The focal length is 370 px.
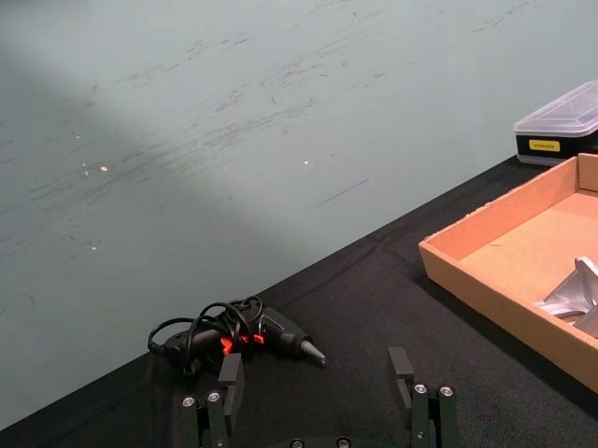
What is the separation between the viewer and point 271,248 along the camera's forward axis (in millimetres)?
719

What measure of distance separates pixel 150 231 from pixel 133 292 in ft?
0.393

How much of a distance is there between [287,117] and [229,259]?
0.928 ft

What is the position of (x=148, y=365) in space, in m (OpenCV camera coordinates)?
(-0.157, 0.152, 0.377)

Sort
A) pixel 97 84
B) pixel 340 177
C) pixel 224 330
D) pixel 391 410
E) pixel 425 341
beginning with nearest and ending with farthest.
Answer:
pixel 391 410 → pixel 425 341 → pixel 224 330 → pixel 97 84 → pixel 340 177

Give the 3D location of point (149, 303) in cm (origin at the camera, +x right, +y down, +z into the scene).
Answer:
(-27.7, 15.8, 67.5)

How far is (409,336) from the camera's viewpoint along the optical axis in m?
0.294

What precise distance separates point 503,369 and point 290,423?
0.493 ft

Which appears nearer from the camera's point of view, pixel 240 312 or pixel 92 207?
pixel 240 312

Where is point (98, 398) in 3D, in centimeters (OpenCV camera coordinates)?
(-20.0, 17.9, 36.2)

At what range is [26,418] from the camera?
375 mm

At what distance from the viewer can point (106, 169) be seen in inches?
23.12

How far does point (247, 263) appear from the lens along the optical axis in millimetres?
711

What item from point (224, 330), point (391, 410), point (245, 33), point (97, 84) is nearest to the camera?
point (391, 410)

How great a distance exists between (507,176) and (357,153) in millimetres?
306

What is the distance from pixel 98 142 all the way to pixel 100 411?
400 mm

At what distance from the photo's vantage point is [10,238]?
0.574m

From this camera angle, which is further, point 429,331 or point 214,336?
point 214,336

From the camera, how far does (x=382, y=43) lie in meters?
0.664

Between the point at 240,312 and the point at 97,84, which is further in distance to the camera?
the point at 97,84

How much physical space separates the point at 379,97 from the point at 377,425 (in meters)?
0.592

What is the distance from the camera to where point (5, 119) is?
0.527 metres

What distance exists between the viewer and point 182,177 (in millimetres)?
628
